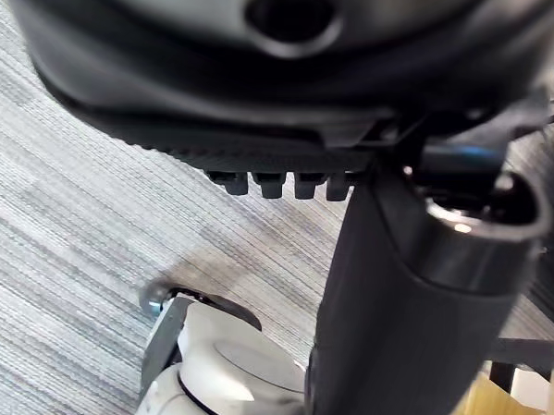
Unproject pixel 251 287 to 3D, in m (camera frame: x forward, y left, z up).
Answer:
(0.459, 0.043, -0.135)

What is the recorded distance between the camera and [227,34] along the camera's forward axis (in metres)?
0.040

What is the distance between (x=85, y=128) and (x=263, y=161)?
0.503 m

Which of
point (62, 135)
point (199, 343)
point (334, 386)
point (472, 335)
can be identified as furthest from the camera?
point (62, 135)

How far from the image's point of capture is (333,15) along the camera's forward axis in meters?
0.038

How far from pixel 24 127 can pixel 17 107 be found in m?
0.032

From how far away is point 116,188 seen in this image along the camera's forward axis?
1.481 feet

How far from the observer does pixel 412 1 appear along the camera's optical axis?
0.114ft

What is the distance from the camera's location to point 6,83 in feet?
1.437

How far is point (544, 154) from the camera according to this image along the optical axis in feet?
2.577

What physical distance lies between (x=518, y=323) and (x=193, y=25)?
0.843 meters

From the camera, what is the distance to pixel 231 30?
39mm

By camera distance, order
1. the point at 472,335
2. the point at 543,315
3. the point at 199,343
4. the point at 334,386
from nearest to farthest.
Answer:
1. the point at 472,335
2. the point at 334,386
3. the point at 199,343
4. the point at 543,315

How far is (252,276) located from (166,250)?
143 mm

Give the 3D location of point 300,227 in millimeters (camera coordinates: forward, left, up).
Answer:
(506, -43, -38)

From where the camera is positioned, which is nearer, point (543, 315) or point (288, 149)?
point (288, 149)

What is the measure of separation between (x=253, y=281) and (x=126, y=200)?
0.239m

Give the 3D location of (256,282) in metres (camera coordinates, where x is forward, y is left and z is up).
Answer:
(0.463, 0.034, -0.127)

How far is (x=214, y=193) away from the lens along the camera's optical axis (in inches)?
18.93

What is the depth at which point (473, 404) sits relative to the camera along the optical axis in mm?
341

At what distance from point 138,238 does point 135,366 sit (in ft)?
0.624

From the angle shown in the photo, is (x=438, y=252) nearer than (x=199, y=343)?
Yes
